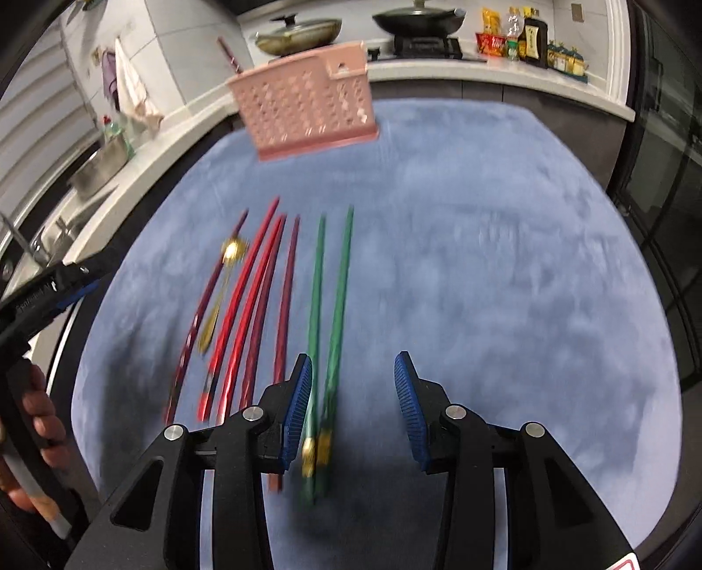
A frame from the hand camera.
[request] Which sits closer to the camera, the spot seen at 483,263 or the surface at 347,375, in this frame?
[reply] the surface at 347,375
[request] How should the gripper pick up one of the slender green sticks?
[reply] It should close gently around the middle of a single stick and lift it without disturbing the one beside it.
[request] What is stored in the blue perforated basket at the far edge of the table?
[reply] The perforated basket is pink, not blue, and its contents are mostly hidden from view.
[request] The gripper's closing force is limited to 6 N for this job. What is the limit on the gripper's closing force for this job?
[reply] The closing force is limited to 6 N.
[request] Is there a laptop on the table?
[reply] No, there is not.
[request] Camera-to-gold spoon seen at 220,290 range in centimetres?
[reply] 23.2 centimeters
